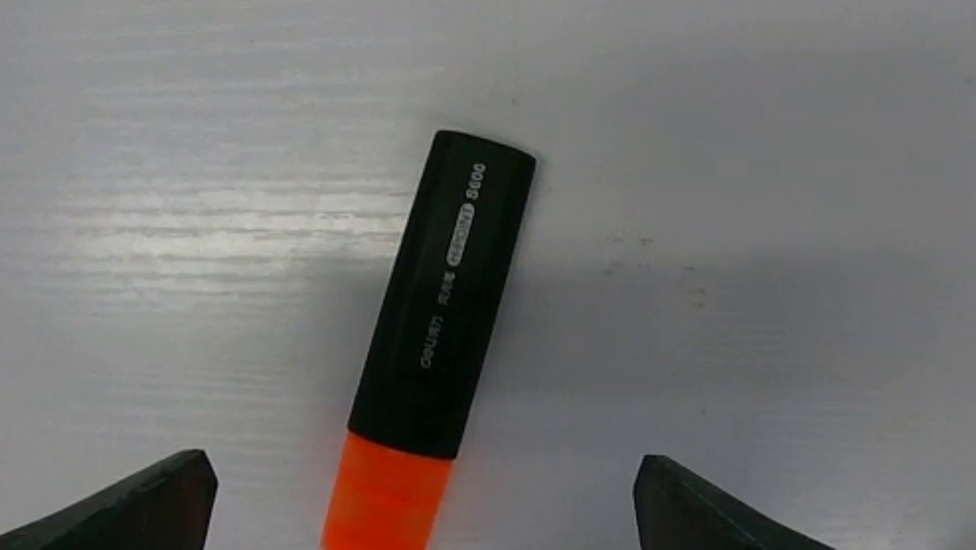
**Question:** By how much should the gripper move forward to bring its tips level with the orange highlighter at <429, 337> in inches? Tell me briefly.
**Answer:** I'd say 1.6 in.

